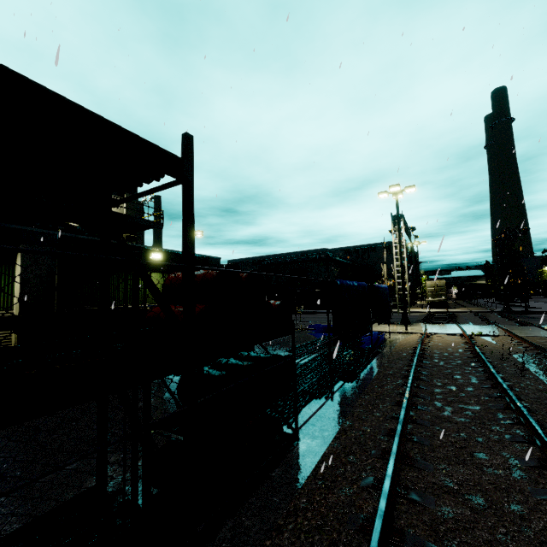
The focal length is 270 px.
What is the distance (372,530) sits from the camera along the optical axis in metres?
2.95

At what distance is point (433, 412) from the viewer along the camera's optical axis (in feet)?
19.4

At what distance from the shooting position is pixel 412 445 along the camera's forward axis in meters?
4.64

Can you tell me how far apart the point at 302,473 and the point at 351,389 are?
4125 millimetres

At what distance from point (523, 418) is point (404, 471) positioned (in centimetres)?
323

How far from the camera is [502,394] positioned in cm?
658

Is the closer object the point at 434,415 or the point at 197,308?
the point at 197,308

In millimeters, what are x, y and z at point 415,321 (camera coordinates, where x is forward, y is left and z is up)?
(26109, -13585, -4610)

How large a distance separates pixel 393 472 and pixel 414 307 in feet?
168

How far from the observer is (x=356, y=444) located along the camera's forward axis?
4852mm

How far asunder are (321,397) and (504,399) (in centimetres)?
425

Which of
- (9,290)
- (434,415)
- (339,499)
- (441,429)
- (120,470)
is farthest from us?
(9,290)

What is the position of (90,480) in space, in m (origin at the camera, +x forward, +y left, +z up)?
(4.27, 2.86, -3.24)

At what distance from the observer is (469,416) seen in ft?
18.6

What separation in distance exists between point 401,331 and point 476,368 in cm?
967

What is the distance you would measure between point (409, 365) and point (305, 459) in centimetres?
643

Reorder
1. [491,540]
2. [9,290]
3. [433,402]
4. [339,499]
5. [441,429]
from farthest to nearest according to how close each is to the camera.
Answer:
1. [9,290]
2. [433,402]
3. [441,429]
4. [339,499]
5. [491,540]

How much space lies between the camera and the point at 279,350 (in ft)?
45.7

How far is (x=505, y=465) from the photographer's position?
13.3 ft

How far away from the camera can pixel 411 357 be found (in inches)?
424

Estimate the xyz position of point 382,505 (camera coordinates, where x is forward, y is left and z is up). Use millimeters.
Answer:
(3076, -1226, -2610)

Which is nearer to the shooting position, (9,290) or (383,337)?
(9,290)

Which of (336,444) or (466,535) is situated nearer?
(466,535)
